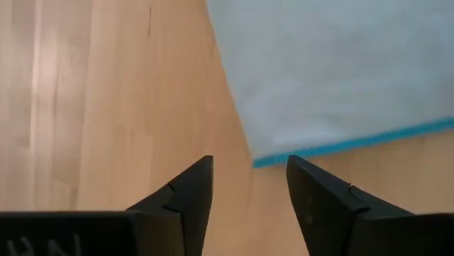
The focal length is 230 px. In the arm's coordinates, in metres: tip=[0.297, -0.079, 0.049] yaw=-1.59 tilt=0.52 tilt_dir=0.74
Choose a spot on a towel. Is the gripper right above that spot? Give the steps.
Towel: at (338, 66)
Where the gripper would land: (272, 158)
Offset right in the picture ≈ 0.042 m
Offset up in the picture ≈ 0.059 m
Picture right, in the arm's axes = (cos(yaw), sin(yaw)) = (cos(-1.59), sin(-1.59)) = (-0.019, -1.000)
Picture up, in the arm's axes = (-sin(yaw), cos(yaw)) = (1.000, -0.019)
Move = offset right × picture right + offset up × picture up = 0.042 × (-0.019, -1.000) + 0.059 × (1.000, -0.019) = (0.058, -0.043) m
Goal = tip + move = (0.297, -0.079) + (0.058, -0.043) = (0.355, -0.122) m
Length of the move = √(0.058² + (-0.043)²) = 0.072 m
Lined up (within 0.02 m)? 0.072 ≥ 0.02, so no
